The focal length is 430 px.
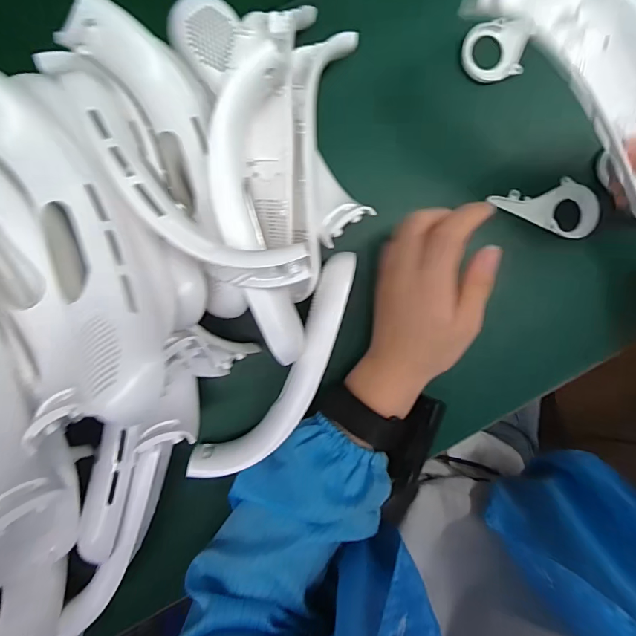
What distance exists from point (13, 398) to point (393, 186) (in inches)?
13.54

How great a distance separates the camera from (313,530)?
0.930 ft

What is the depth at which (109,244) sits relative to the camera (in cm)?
22.4

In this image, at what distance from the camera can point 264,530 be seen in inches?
11.55

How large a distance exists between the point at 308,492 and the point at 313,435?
0.040 m

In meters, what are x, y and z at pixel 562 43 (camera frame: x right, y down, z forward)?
(0.144, -0.161, 0.249)

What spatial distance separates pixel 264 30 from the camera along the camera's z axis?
31.6 cm

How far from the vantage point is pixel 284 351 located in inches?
11.47

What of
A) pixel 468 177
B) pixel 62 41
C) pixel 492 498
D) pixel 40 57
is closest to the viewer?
pixel 62 41

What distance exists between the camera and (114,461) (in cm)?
29.7

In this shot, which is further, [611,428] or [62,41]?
[611,428]

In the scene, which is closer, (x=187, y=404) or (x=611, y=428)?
(x=187, y=404)

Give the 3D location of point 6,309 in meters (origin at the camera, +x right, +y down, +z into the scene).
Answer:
(-0.183, -0.005, 0.250)

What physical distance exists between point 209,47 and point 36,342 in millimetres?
231

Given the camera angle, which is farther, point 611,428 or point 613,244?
point 611,428

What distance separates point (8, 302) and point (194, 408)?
132 millimetres

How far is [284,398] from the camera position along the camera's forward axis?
1.048 feet

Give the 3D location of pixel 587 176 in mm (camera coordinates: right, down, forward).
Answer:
(233, -122, 368)

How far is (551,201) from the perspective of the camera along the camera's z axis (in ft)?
1.198

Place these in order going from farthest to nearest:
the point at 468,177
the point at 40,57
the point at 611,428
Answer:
the point at 611,428 > the point at 468,177 > the point at 40,57

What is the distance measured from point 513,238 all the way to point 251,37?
0.284 meters

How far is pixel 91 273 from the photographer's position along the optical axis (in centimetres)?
21.6

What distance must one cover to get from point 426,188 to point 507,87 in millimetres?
103
